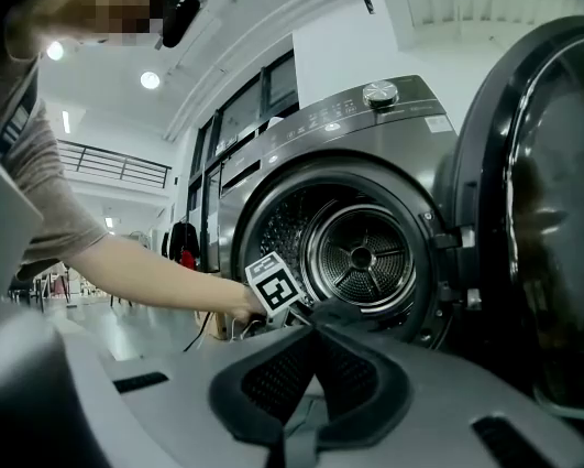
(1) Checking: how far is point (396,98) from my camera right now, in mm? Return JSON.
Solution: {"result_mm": 216}
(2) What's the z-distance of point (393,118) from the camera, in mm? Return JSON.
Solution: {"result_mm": 221}
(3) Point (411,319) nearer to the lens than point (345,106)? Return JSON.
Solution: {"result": true}
